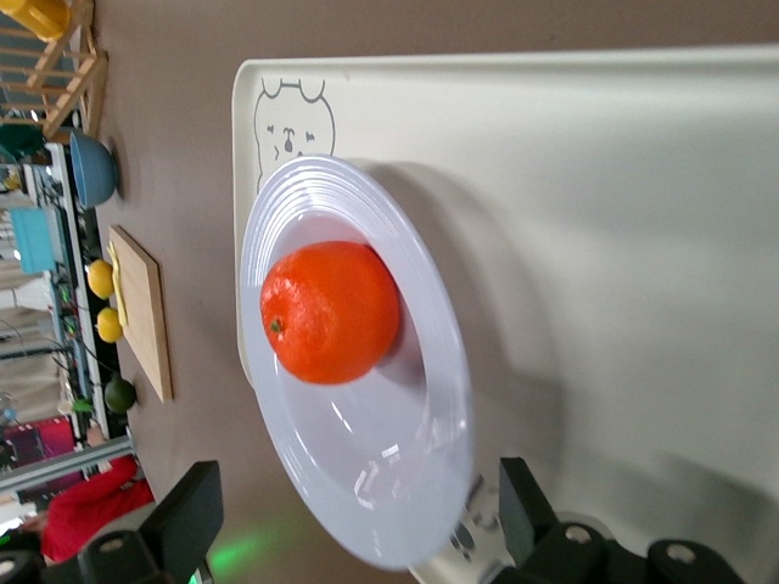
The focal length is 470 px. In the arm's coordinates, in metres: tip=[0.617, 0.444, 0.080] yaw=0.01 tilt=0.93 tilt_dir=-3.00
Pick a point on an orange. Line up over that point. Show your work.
Orange: at (329, 297)
Where the gripper would land: (445, 429)
Offset right in the image: about -0.060 m
Offset up in the image: about 0.047 m
Image right, in the arm's axes = (cos(yaw), sin(yaw)) = (cos(0.01), sin(0.01)) = (1.000, 0.010)
Image up, in the arm's axes = (-sin(yaw), cos(yaw)) = (-0.010, 1.000)
Move = offset right * image right + offset up * image up = -0.060 * (1.000, 0.010) + 0.047 * (-0.010, 1.000) = (-0.060, 0.046) m
New position = tip + move = (0.617, 0.444) + (-0.060, 0.046) = (0.557, 0.490) m
Length of the move = sqrt((-0.060)^2 + 0.046^2) = 0.076 m
Lined up to begin with (within 0.02 m)? 0.076 >= 0.02, so no
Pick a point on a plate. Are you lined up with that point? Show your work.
Plate: at (374, 449)
Where the gripper would land: (445, 429)
Offset right in the image: about -0.084 m
Offset up in the image: about -0.056 m
Image right, in the arm's axes = (cos(yaw), sin(yaw)) = (cos(0.01), sin(0.01)) = (1.000, 0.010)
Image up, in the arm's axes = (-sin(yaw), cos(yaw)) = (-0.010, 1.000)
Move = offset right * image right + offset up * image up = -0.084 * (1.000, 0.010) + (-0.056) * (-0.010, 1.000) = (-0.083, -0.057) m
New position = tip + move = (0.617, 0.444) + (-0.083, -0.057) = (0.534, 0.387) m
Length of the move = sqrt((-0.083)^2 + (-0.057)^2) = 0.101 m
Lined up (within 0.02 m)? 0.101 >= 0.02, so no
